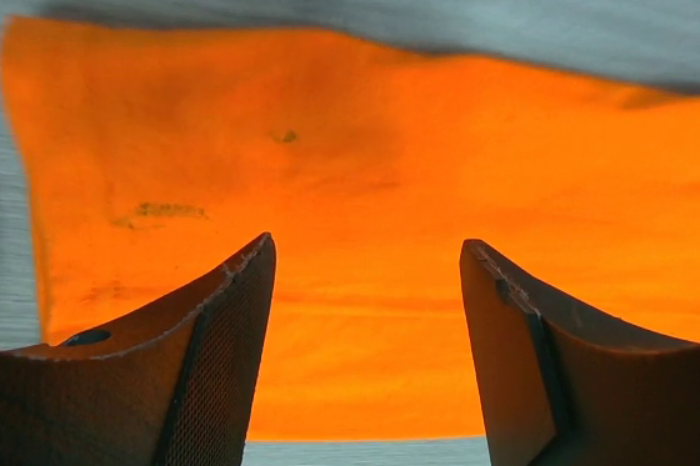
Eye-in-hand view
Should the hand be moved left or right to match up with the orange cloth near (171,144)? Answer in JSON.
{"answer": "left"}
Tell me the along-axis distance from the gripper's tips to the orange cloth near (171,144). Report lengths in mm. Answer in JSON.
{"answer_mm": 33}
